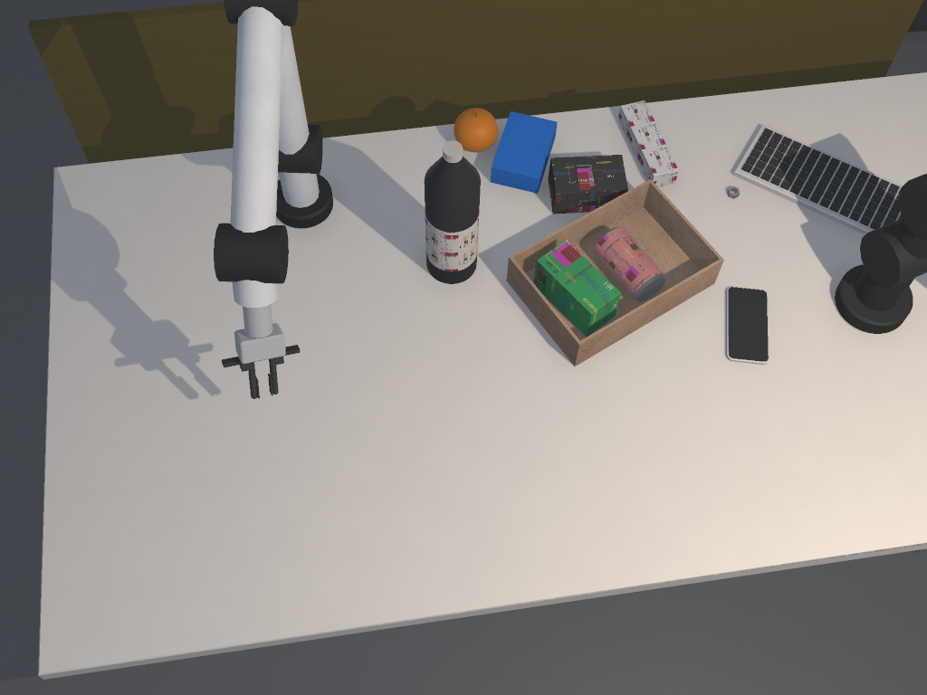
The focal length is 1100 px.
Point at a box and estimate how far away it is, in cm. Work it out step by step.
Position in the image: (576, 288)
Opposite edges: (544, 255), (608, 320)
Size in the image = sqrt((608 - 544)^2 + (320 - 255)^2) = 91 px
Real size: about 15.2 cm
Distance from the camera = focal length * real size / size in the image = 1100 * 15.2 / 91 = 183.7 cm
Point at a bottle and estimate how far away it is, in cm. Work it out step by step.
Position in the image: (452, 215)
Opposite edges: (425, 212), (478, 212)
Size in the image = 478 - 425 = 53 px
Real size: about 8.5 cm
Distance from the camera = focal length * real size / size in the image = 1100 * 8.5 / 53 = 176.4 cm
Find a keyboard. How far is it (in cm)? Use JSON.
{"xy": [819, 181], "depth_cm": 199.8}
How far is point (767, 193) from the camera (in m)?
2.00
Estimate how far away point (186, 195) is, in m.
1.98
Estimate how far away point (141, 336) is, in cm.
184.2
